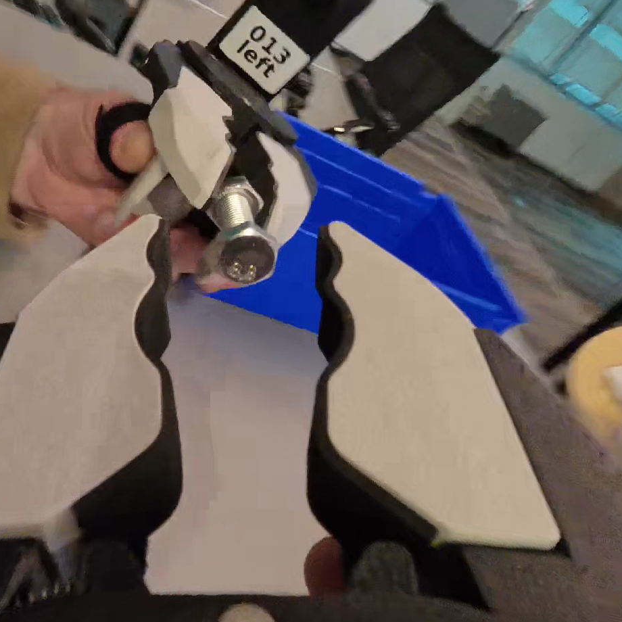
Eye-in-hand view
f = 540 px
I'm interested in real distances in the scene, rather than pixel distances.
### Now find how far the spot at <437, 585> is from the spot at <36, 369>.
The distance is about 2.5 in.

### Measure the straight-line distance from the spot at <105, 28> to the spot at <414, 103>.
Best guess: 28.2 in.

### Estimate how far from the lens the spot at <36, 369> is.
I'd estimate 3.2 in.

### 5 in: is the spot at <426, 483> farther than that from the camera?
No

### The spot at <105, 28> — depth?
35.6 in or so.

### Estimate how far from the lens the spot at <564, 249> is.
170.7 in or so.

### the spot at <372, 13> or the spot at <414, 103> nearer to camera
It's the spot at <414, 103>.

